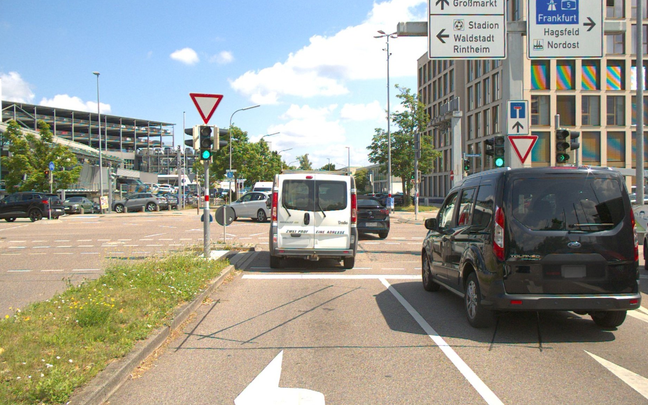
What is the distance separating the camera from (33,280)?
10.3m

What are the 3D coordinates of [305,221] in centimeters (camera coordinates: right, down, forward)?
(-37, 37, 1126)

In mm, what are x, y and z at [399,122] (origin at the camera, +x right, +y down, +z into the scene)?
(7903, -8057, 59466)

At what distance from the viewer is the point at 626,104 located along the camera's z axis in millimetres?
58125

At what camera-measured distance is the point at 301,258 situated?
1171 cm

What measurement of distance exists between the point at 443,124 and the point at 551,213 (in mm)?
30143

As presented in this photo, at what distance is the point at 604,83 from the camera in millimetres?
57873

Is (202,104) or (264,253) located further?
(264,253)

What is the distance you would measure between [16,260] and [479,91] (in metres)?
61.9

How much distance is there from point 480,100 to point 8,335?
67762 millimetres

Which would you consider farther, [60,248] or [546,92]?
[546,92]

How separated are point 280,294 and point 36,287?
164 inches

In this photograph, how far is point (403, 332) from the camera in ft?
21.2

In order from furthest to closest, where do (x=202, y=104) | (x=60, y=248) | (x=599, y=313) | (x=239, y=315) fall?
(x=60, y=248)
(x=202, y=104)
(x=239, y=315)
(x=599, y=313)

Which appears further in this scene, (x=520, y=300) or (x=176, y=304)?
(x=176, y=304)

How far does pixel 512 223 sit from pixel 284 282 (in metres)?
5.06

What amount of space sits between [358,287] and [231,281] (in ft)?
7.61

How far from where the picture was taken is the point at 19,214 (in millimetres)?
31300

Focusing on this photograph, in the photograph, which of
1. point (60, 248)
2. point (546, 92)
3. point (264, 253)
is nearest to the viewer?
point (264, 253)

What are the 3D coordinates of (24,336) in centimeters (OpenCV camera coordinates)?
(-286, 122, 542)

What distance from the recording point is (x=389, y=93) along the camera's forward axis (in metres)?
46.8

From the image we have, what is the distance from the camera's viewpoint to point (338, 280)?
10.3 m

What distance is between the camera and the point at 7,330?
5.63 m
